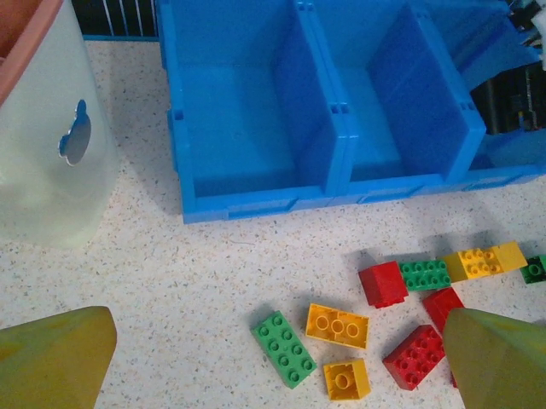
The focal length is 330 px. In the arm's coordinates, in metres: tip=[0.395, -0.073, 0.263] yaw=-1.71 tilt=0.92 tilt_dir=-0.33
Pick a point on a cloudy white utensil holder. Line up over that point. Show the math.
Cloudy white utensil holder: pixel (51, 145)
Where the gripper would land: (214, 345)
Gap right in the image ≈ -0.121 m
Gap up in the image ≈ 0.110 m
Image right, in the arm's axes = (cos(yaw), sin(yaw)) = (cos(-1.71), sin(-1.71)) = (-0.139, -0.990)
Image up, in the arm's axes = (-sin(yaw), cos(yaw)) = (0.990, -0.139)
Move = gap right * image right + gap up * image up = -0.121 * (-0.139, -0.990) + 0.110 * (0.990, -0.139) = (0.126, 0.104) m
Target = tip + move = (0.395, -0.073) + (0.126, 0.104) = (0.521, 0.031) m
Length of the move = sqrt(0.126^2 + 0.104^2) = 0.163 m
Lined up before the move (within 0.02 m)? 0.163 >= 0.02, so no
